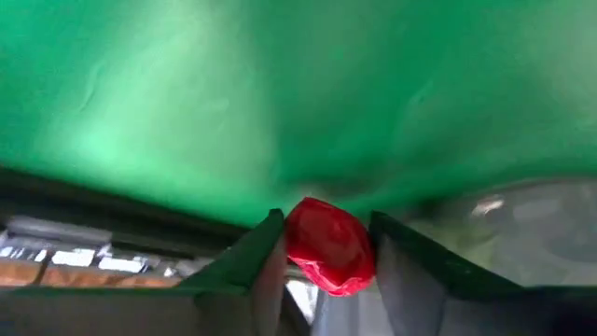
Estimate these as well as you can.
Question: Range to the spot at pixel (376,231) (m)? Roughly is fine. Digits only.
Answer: 0.10

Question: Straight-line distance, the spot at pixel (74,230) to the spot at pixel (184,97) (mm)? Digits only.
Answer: 98

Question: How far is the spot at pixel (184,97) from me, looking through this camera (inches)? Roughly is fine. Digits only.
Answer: 3

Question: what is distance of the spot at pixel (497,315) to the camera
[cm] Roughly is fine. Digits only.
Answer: 5

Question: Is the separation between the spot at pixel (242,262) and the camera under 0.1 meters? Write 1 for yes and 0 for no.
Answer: 1

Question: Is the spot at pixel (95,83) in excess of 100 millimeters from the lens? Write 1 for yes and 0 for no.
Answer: 0

